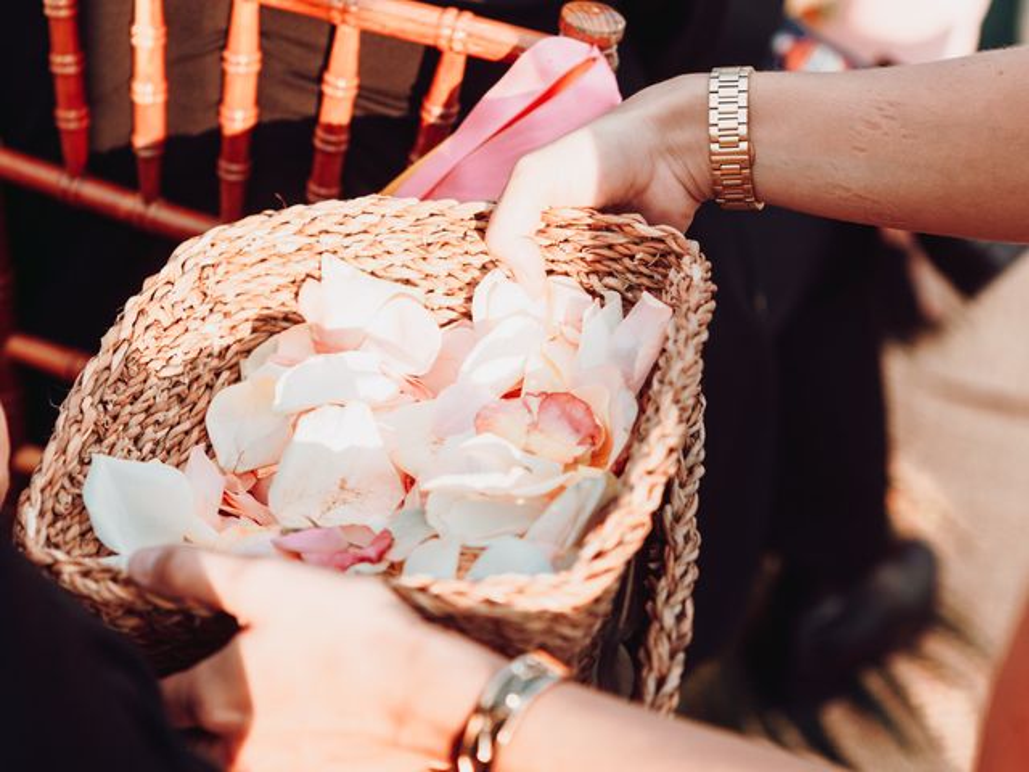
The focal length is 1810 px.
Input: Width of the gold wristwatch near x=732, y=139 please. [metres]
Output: 0.017 metres.
